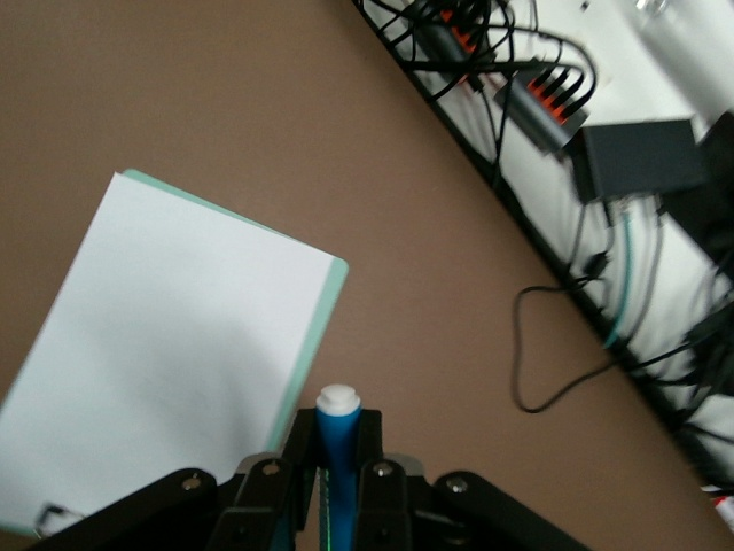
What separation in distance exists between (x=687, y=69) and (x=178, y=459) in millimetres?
721

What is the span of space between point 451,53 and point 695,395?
47.5cm

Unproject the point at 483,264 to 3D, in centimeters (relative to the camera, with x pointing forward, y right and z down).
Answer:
(47.0, 12.0, -1.4)

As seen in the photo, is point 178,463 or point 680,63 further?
point 680,63

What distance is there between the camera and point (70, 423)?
36.9 centimetres

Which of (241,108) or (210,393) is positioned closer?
(210,393)

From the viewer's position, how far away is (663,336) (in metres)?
0.51

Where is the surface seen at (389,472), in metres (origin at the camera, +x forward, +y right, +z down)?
(0.117, 0.005, 0.052)

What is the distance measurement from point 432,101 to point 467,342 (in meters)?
0.26

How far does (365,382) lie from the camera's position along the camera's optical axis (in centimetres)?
43.0

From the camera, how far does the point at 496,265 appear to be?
1.553ft

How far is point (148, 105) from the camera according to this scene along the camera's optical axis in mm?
407

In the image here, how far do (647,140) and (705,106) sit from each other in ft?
0.42

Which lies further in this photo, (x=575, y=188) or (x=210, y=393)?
(x=575, y=188)

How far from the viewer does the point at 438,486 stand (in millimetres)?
111

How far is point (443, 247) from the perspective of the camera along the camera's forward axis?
462mm

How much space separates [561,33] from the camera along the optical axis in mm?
516

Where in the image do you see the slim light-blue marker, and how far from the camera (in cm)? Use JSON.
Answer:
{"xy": [337, 455], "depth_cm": 15.2}
